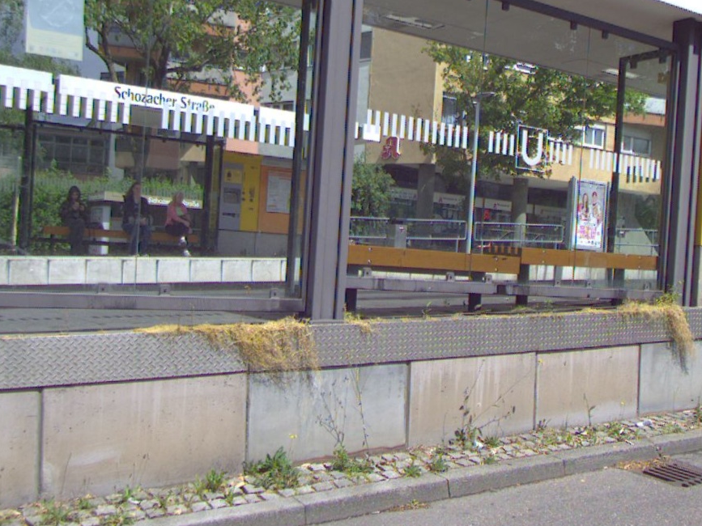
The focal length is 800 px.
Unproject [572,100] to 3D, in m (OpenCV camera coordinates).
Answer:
(8.25, -5.86, 30.16)

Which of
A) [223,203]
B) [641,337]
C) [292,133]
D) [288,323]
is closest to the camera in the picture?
[288,323]

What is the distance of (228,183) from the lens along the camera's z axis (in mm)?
16526

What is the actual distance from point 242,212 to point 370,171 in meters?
13.6

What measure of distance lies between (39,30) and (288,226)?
2194mm

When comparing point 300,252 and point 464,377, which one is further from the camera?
point 464,377

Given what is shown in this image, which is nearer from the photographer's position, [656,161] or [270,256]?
[656,161]

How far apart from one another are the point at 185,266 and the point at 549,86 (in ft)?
74.1

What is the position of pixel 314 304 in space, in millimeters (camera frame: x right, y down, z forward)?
(-239, 255, 5082)

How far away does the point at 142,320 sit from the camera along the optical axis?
15.4 feet

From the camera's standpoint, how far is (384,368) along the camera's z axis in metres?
5.31

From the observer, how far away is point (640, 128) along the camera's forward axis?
40.7 m

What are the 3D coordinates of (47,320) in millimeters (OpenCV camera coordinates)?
(-1779, 320, 4607)

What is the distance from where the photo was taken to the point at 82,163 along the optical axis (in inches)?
2096

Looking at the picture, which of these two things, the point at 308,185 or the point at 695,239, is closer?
the point at 308,185

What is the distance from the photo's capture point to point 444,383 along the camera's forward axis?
558 cm

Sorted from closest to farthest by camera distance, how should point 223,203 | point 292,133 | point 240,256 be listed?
point 292,133, point 240,256, point 223,203

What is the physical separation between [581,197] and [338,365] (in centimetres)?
1858

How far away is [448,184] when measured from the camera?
38.9m

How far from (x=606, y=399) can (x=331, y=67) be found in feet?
11.4

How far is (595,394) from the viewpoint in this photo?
6.47 m

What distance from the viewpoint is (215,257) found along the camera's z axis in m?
14.1

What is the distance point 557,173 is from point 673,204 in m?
31.8
